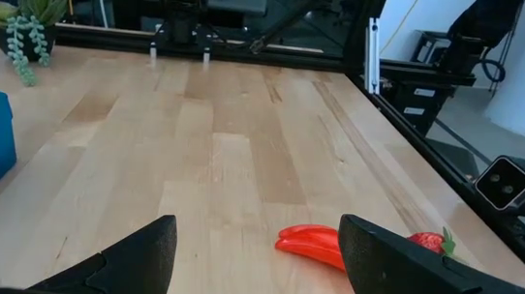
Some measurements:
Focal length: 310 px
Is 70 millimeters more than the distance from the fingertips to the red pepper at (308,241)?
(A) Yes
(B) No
(B)
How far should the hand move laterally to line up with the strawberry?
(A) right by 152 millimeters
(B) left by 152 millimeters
(A)
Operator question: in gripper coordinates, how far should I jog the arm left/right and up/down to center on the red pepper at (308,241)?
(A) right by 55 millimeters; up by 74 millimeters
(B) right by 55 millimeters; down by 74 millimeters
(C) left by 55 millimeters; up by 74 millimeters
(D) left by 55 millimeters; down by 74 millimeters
(B)
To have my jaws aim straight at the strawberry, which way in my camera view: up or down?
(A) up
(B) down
(B)
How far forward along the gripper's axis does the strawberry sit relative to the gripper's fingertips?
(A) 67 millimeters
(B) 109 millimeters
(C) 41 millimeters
(B)
